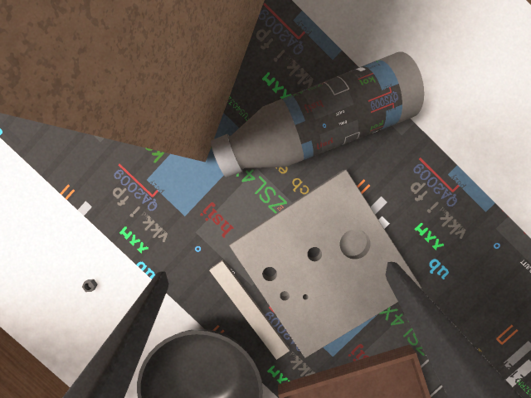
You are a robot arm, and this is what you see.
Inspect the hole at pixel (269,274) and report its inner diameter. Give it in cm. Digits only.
1.2
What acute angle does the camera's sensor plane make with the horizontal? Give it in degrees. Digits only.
5
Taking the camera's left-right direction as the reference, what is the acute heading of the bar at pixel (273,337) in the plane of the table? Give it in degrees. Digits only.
54
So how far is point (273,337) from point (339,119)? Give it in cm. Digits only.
18.4
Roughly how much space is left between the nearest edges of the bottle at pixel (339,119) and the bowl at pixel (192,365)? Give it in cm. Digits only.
11.8
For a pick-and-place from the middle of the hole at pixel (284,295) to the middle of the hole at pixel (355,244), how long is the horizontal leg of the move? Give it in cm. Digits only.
7.1
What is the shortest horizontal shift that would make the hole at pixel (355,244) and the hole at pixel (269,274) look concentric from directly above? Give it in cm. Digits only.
7.3
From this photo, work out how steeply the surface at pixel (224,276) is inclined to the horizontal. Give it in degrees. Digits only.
0
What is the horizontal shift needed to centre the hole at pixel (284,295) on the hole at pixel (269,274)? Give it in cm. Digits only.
2.2
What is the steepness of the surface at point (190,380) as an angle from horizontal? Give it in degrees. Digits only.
0
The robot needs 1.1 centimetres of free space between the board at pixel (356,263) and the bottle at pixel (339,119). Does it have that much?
yes
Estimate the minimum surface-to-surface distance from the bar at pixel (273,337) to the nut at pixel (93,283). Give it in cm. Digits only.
10.3
